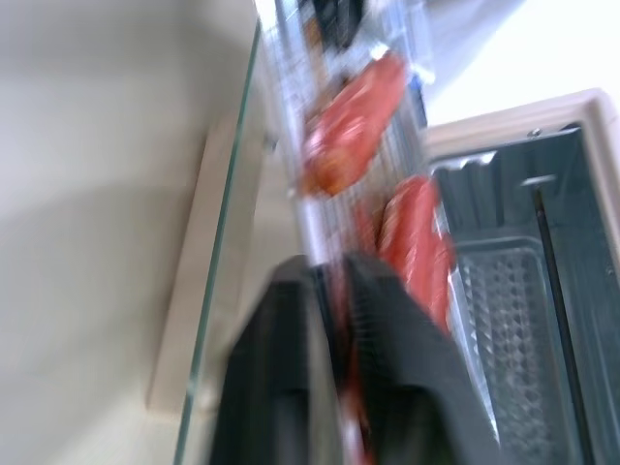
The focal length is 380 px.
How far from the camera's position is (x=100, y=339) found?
5.64 inches

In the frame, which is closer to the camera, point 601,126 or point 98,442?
point 98,442

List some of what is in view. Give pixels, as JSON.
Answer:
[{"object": "cream bar handle", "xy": [189, 319]}]

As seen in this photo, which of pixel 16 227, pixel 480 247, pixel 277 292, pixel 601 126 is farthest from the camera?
pixel 480 247

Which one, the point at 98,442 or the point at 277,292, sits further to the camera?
the point at 98,442

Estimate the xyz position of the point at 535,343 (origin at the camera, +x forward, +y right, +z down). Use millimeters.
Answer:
(356, 216, 105)

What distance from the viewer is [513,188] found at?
30.8 centimetres

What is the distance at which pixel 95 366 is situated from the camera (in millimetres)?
139

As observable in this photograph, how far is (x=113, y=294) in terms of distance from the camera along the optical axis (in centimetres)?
15.1

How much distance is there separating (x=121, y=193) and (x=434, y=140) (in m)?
0.233

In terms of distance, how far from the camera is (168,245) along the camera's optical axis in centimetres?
18.1

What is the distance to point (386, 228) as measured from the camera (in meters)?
0.130

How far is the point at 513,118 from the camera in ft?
0.892

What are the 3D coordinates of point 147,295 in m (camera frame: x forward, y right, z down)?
(0.166, -0.069, 0.028)

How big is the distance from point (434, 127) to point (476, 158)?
0.040 m

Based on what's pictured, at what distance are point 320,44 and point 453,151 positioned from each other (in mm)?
203

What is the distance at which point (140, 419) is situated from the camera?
0.151 m

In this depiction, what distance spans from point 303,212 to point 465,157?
0.235 metres
